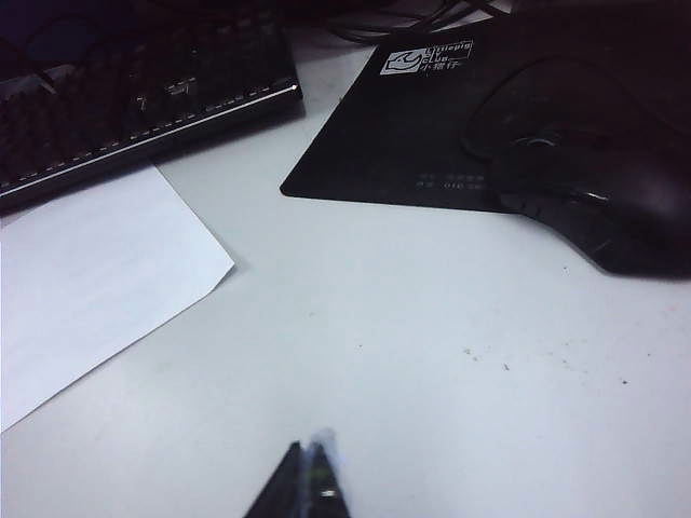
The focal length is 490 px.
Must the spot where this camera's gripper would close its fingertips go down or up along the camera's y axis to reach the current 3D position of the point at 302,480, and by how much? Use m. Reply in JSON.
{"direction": "down", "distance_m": 0.052}

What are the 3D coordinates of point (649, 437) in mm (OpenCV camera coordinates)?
(106, 64, 176)

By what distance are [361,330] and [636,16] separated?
1.054 ft

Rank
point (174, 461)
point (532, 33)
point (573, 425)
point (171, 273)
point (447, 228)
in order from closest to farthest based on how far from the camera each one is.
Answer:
1. point (573, 425)
2. point (174, 461)
3. point (447, 228)
4. point (171, 273)
5. point (532, 33)

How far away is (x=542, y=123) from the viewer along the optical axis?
31.0cm

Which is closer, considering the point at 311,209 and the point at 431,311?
the point at 431,311

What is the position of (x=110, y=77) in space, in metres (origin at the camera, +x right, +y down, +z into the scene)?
(-0.213, -0.159, 0.436)

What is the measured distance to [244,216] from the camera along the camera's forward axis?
0.33 meters

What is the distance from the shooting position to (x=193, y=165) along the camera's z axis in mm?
390

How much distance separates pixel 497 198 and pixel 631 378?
0.12 meters

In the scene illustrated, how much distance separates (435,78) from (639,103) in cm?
14.7

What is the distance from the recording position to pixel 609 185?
0.22 meters

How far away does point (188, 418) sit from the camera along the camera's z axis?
23.0 centimetres

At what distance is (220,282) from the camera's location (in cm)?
29.0

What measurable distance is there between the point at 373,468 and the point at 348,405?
0.03 m

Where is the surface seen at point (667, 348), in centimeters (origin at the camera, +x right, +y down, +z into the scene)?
(12.6, 3.6, 19.6)

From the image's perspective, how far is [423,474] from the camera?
0.19 metres

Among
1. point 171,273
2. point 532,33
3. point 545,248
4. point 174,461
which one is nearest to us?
point 174,461

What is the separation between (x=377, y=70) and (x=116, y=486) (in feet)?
1.16

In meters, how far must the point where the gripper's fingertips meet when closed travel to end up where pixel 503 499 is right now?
0.11

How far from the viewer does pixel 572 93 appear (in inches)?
12.69

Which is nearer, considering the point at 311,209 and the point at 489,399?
the point at 489,399

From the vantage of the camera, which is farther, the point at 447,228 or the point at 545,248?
the point at 447,228

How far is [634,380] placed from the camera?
0.627ft

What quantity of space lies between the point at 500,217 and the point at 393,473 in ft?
0.48

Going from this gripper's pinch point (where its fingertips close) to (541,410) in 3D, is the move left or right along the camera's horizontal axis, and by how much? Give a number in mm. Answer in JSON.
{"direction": "right", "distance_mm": 83}

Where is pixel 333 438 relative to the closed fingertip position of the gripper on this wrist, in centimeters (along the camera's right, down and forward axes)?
(0.1, 3.9, 11.0)
